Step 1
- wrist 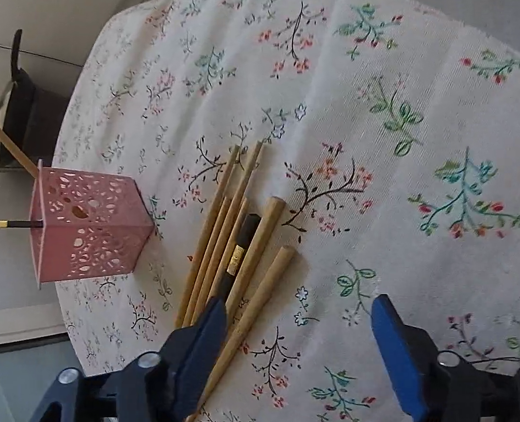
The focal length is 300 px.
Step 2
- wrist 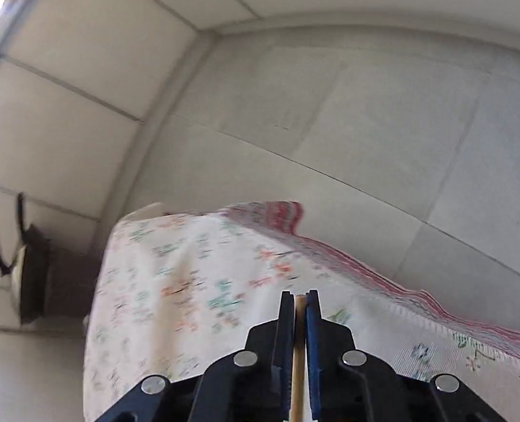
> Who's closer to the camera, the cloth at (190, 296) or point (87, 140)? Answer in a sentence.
The nearer one is the cloth at (190, 296).
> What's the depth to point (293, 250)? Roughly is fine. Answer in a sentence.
I'd estimate 20 centimetres.
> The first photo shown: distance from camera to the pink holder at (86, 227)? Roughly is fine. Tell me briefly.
19 centimetres, roughly.
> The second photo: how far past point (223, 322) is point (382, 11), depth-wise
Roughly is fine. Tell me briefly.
23 centimetres behind.
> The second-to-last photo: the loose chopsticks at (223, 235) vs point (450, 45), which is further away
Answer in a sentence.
The loose chopsticks at (223, 235) are further.
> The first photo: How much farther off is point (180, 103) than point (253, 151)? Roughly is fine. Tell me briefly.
Around 5 centimetres, I think.
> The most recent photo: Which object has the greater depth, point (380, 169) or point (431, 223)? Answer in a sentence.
Point (380, 169) lies farther out.
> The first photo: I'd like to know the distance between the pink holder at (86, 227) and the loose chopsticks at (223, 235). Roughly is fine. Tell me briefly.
Best guess: 11 centimetres.
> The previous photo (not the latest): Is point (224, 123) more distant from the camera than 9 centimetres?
Yes.
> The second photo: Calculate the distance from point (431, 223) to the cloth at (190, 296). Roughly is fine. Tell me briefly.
Close to 33 centimetres.
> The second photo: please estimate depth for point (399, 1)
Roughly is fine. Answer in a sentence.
The depth is 38 centimetres.
